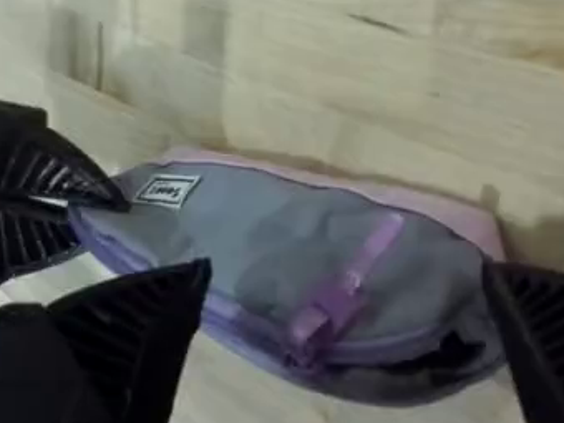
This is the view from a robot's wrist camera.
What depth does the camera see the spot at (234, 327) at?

About 8.8 inches.

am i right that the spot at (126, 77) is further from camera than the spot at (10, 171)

Yes.

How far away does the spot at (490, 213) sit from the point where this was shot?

About 9.9 inches.

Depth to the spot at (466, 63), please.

About 9.8 inches.

